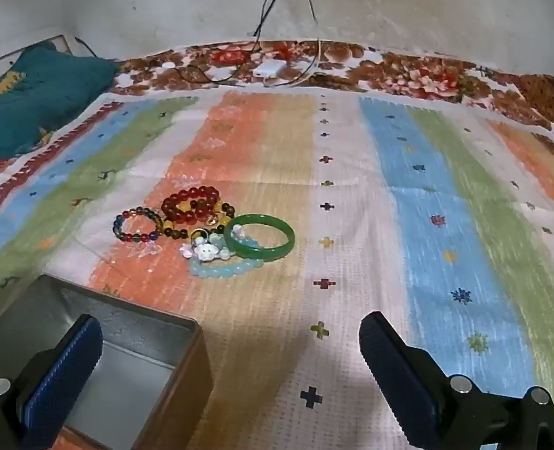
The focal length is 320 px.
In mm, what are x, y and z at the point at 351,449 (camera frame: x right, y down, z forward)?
(51, 138, 163)

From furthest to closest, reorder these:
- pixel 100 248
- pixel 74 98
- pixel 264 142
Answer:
pixel 74 98
pixel 264 142
pixel 100 248

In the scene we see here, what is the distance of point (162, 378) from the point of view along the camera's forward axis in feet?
0.67

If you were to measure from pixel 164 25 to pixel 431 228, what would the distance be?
112.9 cm

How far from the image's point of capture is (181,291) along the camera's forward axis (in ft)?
0.92

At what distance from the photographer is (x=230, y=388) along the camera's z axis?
0.20 m

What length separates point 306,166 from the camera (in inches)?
18.06

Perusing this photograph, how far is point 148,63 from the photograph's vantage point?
970 mm

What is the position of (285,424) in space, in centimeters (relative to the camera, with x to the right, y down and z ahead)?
(0.9, 12.7, 17.9)

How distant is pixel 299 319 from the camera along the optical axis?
0.25 m

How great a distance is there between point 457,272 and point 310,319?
0.17 metres

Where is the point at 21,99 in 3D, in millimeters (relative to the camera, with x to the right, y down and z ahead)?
(-662, -344, 608)

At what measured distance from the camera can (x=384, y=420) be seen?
0.583ft

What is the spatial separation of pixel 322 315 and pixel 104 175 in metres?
0.40

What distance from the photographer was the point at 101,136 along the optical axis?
59.7 centimetres

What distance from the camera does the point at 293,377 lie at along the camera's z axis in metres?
0.21

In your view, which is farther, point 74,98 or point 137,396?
point 74,98

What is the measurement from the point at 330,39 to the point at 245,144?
0.69 m

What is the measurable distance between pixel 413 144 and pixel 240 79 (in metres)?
0.55

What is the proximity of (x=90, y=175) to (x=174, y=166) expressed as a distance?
14.8 centimetres

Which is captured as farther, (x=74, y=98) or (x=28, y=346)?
(x=74, y=98)

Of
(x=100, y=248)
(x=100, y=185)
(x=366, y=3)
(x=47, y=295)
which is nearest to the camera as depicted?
(x=47, y=295)
